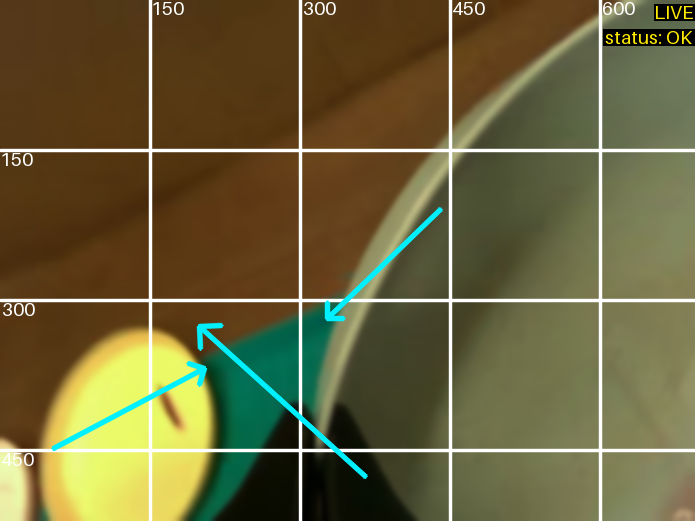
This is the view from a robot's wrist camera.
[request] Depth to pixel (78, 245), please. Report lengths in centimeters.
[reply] 60.0 cm
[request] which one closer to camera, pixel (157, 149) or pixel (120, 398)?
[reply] pixel (120, 398)
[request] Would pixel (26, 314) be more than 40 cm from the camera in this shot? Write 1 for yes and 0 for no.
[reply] 1
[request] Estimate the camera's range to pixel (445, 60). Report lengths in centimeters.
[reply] 48.7 cm
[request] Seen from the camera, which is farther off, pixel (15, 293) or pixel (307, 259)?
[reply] pixel (15, 293)
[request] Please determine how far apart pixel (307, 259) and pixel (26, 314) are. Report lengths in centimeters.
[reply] 40.8 cm
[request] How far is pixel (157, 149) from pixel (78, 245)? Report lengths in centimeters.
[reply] 19.6 cm
